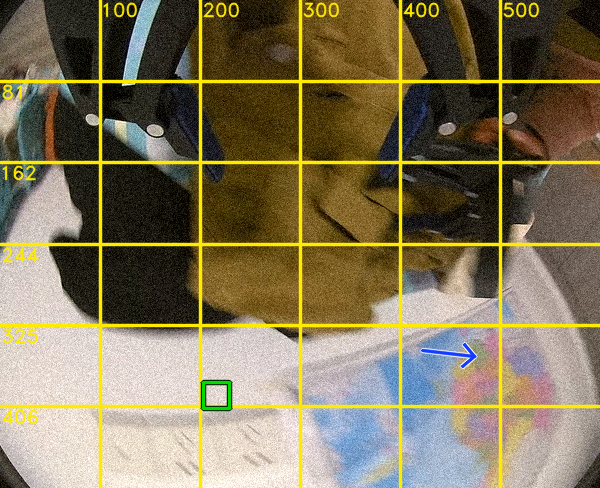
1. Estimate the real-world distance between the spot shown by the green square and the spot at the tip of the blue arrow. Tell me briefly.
Just about 52.5 centimetres.
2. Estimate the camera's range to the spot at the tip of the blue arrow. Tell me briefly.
Roughly 40.0 centimetres from the viewpoint.
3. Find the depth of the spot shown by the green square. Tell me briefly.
Roughly 23.9 centimetres.
